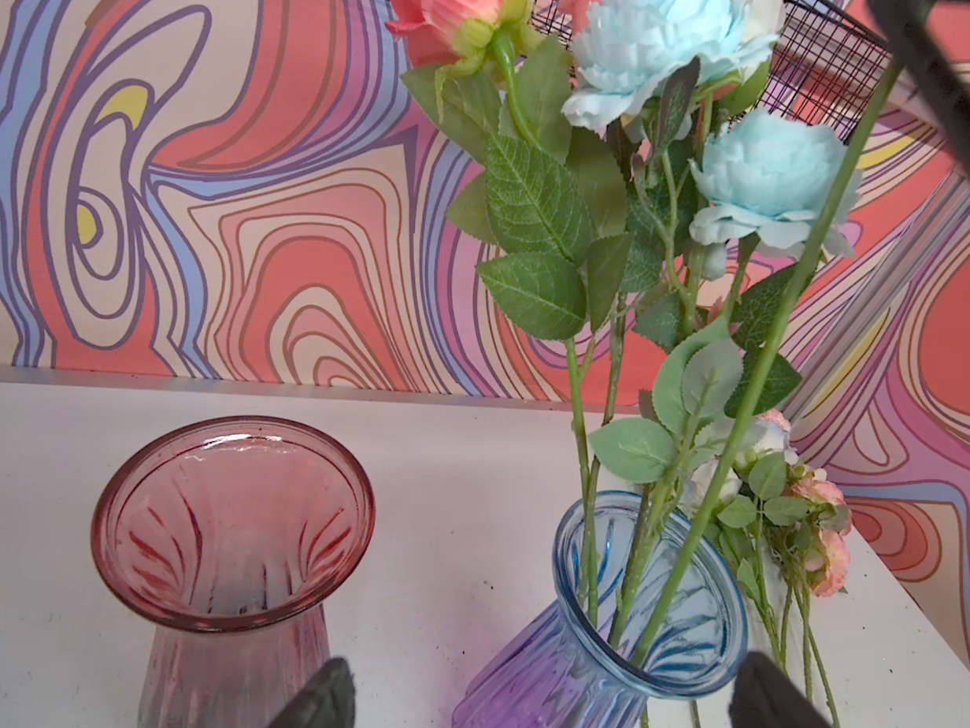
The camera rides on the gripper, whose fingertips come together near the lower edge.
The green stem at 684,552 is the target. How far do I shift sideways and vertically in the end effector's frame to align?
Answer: Go 7.1 centimeters to the right and 8.9 centimeters down.
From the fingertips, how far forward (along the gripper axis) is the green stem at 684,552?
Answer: 12.8 centimeters or so.
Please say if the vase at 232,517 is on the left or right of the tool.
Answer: Left for the vase at 232,517.
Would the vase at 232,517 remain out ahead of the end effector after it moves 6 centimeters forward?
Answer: yes
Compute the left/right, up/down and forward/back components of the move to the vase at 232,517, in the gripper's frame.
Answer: The fingertips will meet the vase at 232,517 after a gripper-frame move of 14.3 centimeters to the left, 7.5 centimeters down and 13.9 centimeters forward.
